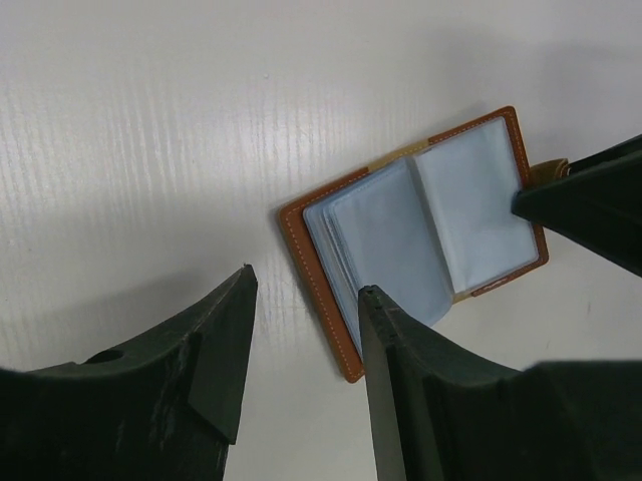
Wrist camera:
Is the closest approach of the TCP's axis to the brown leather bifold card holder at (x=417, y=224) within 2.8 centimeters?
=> No.
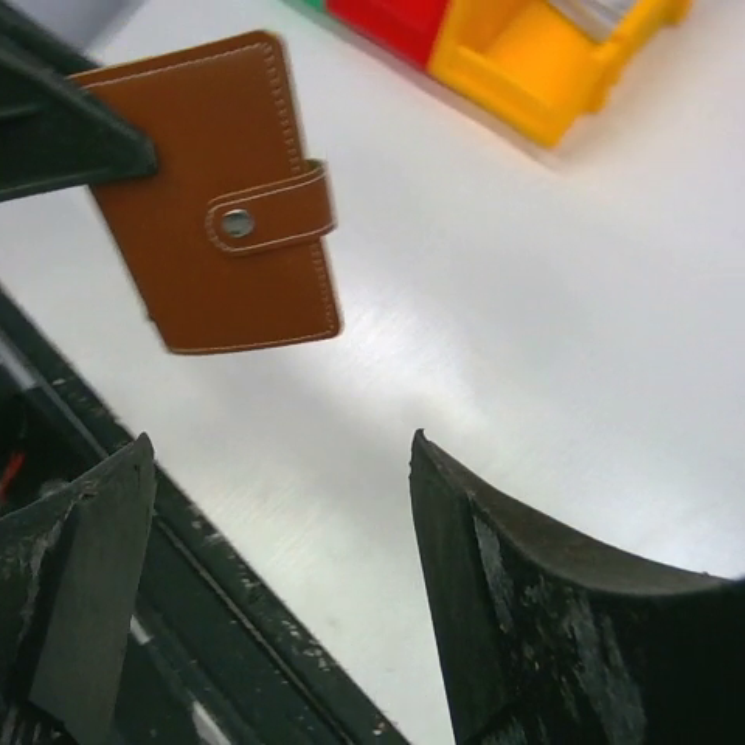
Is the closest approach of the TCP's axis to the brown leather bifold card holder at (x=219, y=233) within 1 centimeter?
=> No.
